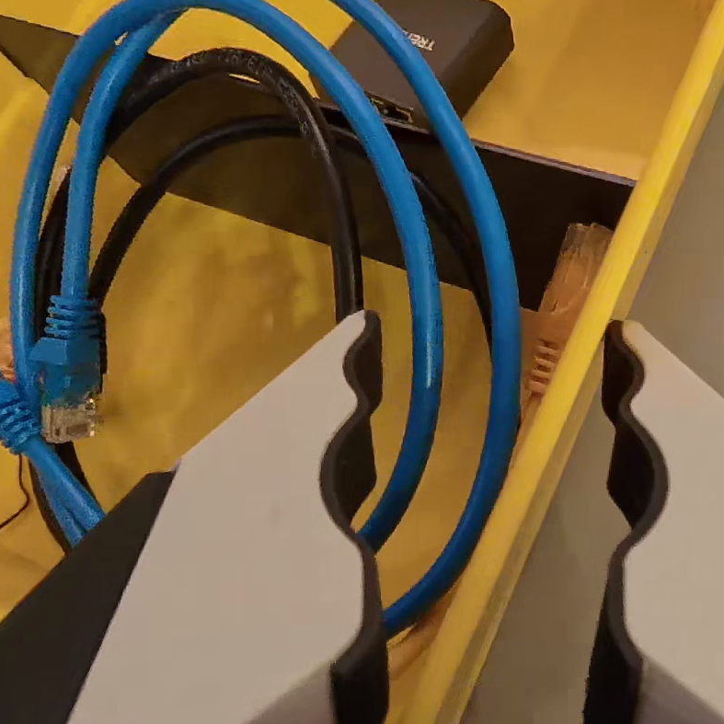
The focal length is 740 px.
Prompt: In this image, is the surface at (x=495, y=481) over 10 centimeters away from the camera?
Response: yes

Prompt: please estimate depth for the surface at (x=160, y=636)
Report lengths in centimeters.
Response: 7.5

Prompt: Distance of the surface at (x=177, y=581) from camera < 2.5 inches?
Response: no

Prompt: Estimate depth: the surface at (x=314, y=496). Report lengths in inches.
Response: 3.6

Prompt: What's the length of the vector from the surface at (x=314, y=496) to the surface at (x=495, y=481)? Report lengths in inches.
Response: 2.1

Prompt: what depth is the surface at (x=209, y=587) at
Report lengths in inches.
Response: 3.1

